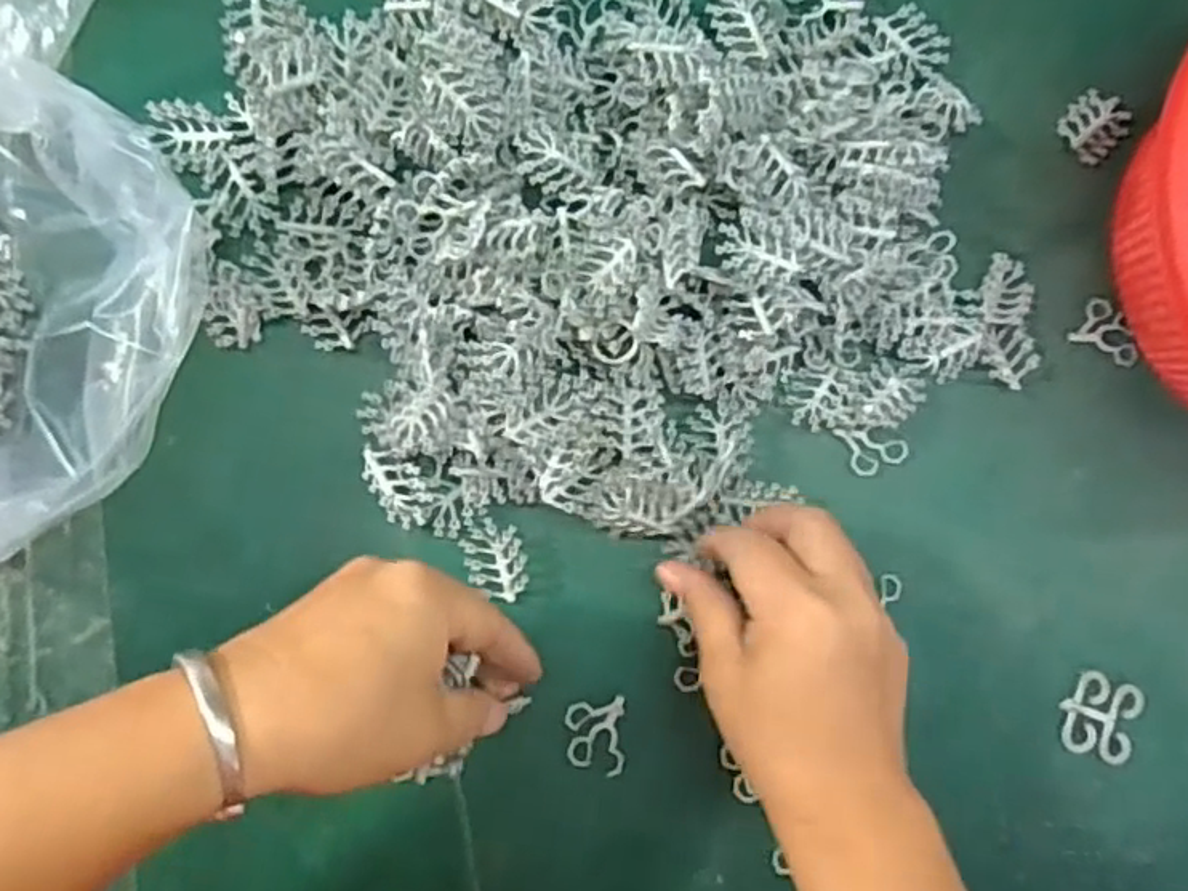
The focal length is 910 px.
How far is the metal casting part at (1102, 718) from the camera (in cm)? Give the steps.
Opposite edges: (1102, 672), (1076, 754)
Actual size ~ 4.0 cm
Size in pixels = sqrt((1102 - 1076)**2 + (754 - 672)**2) = 86 px
Distance = focal length * actual size / size in pixels = 910 * 4.0 / 86 = 42.3 cm
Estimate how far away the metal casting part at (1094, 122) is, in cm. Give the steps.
Opposite edges: (1067, 147), (1122, 100)
Actual size ~ 3.5 cm
Size in pixels = sqrt((1122 - 1067)**2 + (147 - 100)**2) = 72 px
Distance = focal length * actual size / size in pixels = 910 * 3.5 / 72 = 44.2 cm
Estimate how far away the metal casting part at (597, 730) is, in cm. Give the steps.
Opposite edges: (614, 696), (614, 777)
Actual size ~ 3.5 cm
Size in pixels = 777 - 696 = 81 px
Distance = focal length * actual size / size in pixels = 910 * 3.5 / 81 = 39.3 cm
